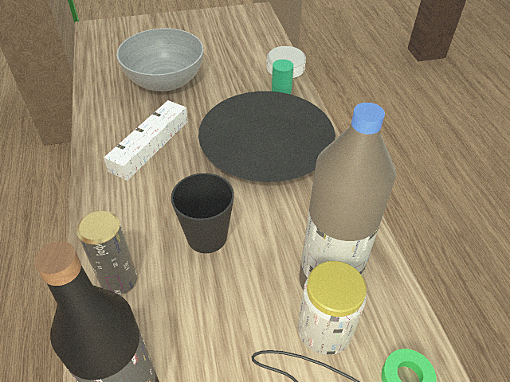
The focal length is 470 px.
Query: Give the depth of the plate near (x=265, y=136) relative to the camera. (in millimetres) Answer in a sentence.
Result: The plate near (x=265, y=136) sits 897 millimetres from the camera.
Query: Of the box near (x=146, y=140) and the can near (x=288, y=55), which has the smaller depth? Answer in a sentence.
Result: Looking at the box near (x=146, y=140) and the can near (x=288, y=55), what sits nearer the lens is the box.
Query: I'd like the distance from the camera to the bottle near (x=92, y=323). (in millimetres) Answer in a sentence.
Result: The photo places the bottle near (x=92, y=323) at a depth of 405 millimetres.
Query: What is the distance between the camera and point (x=272, y=50)? (in millimetres) Answer in a sentence.
Result: Measured from the camera, point (x=272, y=50) is 1040 millimetres away.
Query: Compare the depth of point (x=84, y=231) and point (x=209, y=182); which is closer to the camera? Answer in a sentence.
Result: Comparing how far point (x=84, y=231) and point (x=209, y=182) are from the camera, the nearer is point (x=84, y=231).
Query: Let me know the depth of point (x=421, y=326). (in millimetres) Answer in a sentence.
Result: Point (x=421, y=326) sits 647 millimetres from the camera.
Query: the depth at point (x=425, y=154)? (in millimetres) Answer in a sentence.
Result: From where the picture was taken, point (x=425, y=154) is about 1975 millimetres away.
